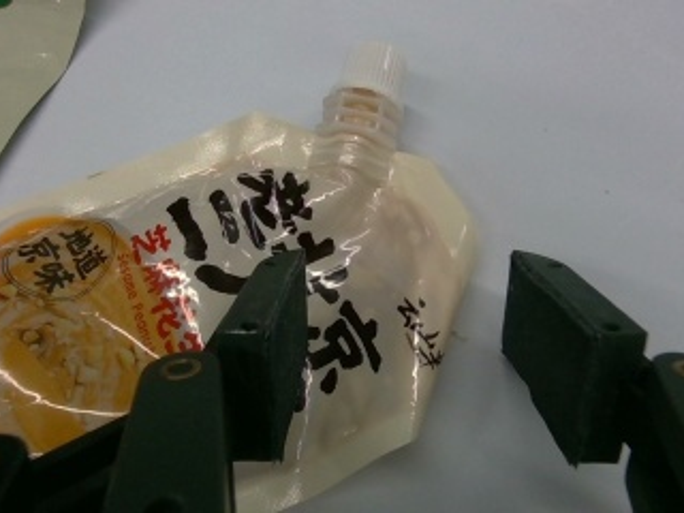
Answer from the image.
| less depth (point (319, 289) vs point (563, 176)) | point (319, 289) |
| lens-to-point (597, 206) distance (cm) | 12.1 |
| camera depth of point (458, 336) (cm) | 10.9 |
